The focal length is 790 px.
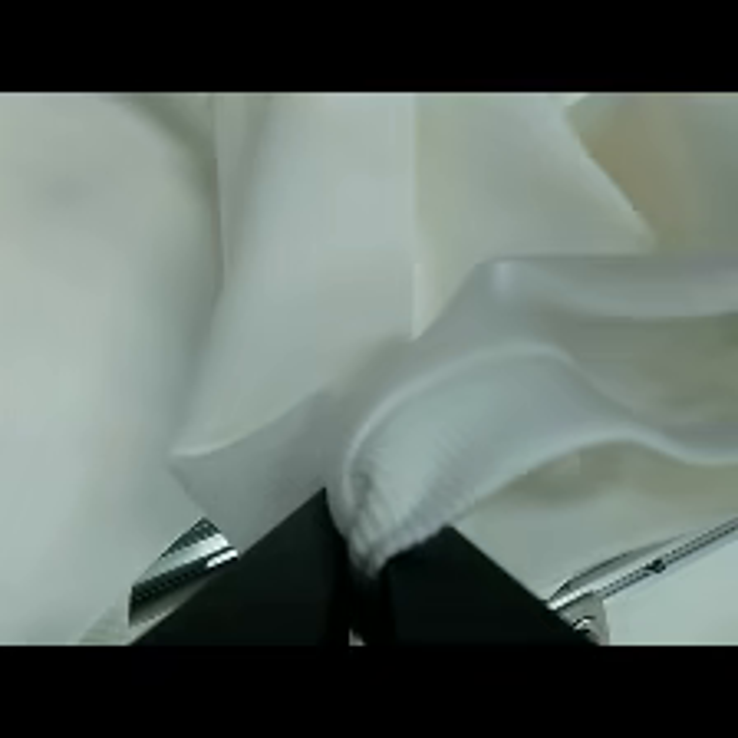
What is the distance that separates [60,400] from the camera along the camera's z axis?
0.903ft

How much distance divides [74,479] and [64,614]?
5.3 cm

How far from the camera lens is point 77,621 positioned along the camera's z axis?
297 mm

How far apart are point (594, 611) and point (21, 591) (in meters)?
0.261

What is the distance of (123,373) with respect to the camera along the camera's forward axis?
280 mm

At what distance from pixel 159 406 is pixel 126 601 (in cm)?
7.9

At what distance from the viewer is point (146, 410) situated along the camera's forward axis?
0.934 feet

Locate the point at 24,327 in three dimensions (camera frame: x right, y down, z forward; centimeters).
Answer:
(-10.7, -1.8, 26.6)

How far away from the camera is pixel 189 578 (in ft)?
1.017

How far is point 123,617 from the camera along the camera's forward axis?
0.996 ft

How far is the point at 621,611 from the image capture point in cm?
39.5

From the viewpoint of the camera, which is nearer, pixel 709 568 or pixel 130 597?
pixel 130 597

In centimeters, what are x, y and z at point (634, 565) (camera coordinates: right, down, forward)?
(14.2, 9.0, 38.8)

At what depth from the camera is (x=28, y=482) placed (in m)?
0.278

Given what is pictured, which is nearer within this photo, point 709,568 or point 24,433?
point 24,433

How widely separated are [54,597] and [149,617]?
0.122 feet

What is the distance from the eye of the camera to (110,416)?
28.2cm

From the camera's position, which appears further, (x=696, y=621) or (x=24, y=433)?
(x=696, y=621)

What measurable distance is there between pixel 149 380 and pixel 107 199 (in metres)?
0.064

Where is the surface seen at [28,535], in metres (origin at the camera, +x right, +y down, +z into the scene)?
(-0.113, 0.055, 0.283)
